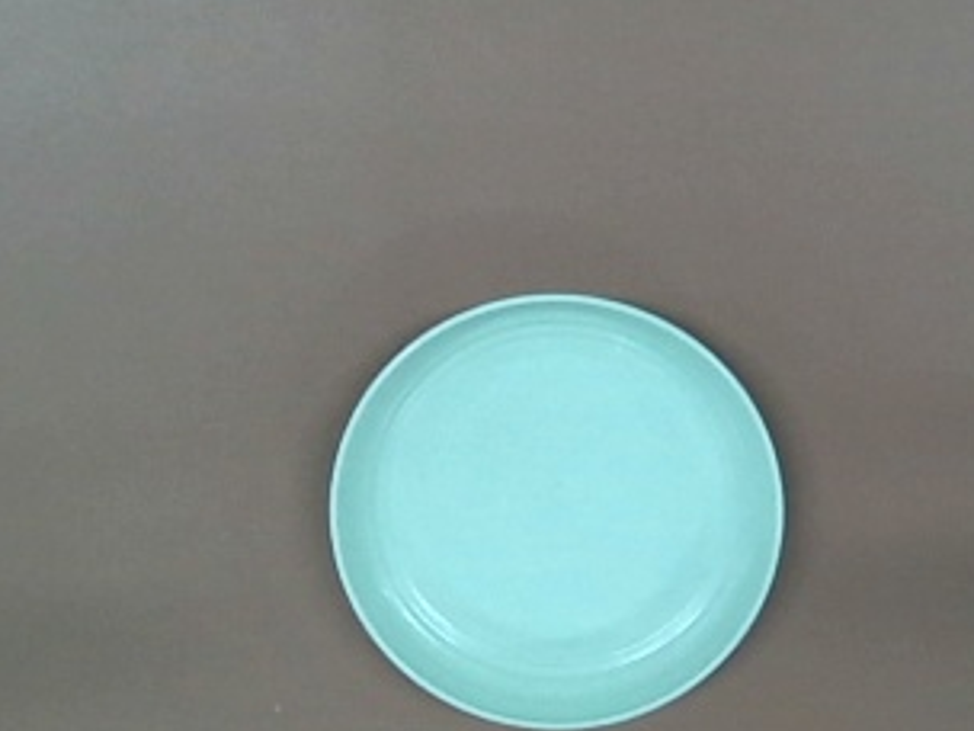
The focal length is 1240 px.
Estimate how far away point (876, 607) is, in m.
0.577
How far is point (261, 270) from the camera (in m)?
0.549
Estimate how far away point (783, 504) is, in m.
0.567
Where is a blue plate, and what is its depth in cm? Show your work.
Location: (555, 482)
Edges: (331, 512), (783, 512)
Size in the image = 783 - 331 = 452 px
Physical size ≈ 19.9 cm
Depth = focal length · physical size / size in the image = 1240 · 19.9 / 452 = 54.6 cm
